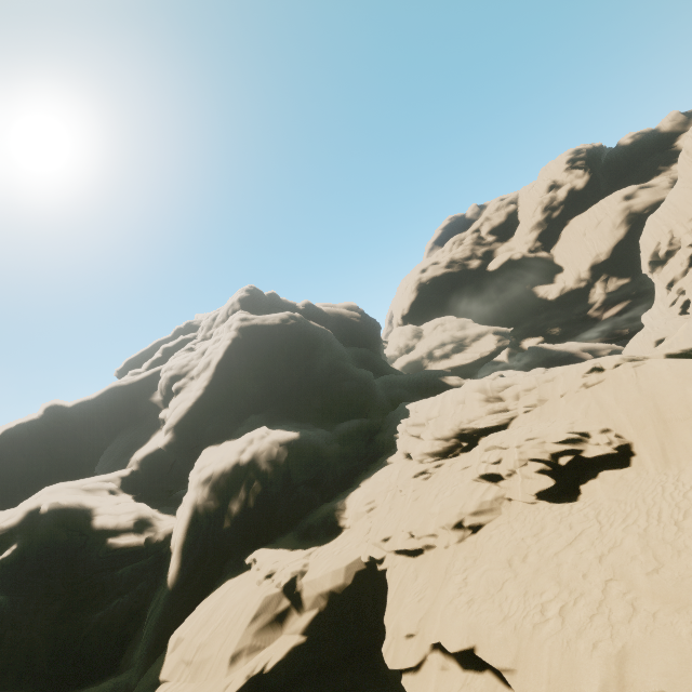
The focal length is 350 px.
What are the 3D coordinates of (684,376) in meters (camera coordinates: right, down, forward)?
(12.93, 1.18, 13.20)

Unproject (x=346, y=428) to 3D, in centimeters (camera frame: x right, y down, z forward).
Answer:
(5, 787, 3291)

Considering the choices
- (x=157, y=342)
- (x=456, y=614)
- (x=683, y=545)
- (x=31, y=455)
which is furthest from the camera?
(x=157, y=342)

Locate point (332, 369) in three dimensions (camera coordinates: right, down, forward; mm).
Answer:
(-1726, 2969, 44188)

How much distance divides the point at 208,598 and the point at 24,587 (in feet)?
38.3

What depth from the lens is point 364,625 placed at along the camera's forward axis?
15.1 meters

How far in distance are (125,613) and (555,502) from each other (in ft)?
98.1

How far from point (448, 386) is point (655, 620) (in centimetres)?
4198

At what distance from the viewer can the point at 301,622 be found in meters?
15.2

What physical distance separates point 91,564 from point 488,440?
24450 millimetres

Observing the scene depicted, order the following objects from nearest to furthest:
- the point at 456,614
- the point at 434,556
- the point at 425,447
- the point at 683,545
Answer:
the point at 683,545 → the point at 456,614 → the point at 434,556 → the point at 425,447

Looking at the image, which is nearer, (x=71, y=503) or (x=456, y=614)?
(x=456, y=614)

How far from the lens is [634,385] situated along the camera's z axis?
14961mm

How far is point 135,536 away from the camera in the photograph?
21984 millimetres

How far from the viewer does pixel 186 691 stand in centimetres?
1433

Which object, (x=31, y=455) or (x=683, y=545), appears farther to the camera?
(x=31, y=455)

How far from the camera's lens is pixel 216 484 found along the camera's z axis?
24625 mm

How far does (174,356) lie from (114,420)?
10.7m

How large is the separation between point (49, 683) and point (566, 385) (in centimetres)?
3408

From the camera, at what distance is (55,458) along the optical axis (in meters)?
40.8

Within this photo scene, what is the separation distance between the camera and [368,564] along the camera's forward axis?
16391 millimetres

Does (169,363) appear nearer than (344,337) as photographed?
Yes

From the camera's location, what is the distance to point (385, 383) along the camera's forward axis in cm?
4753
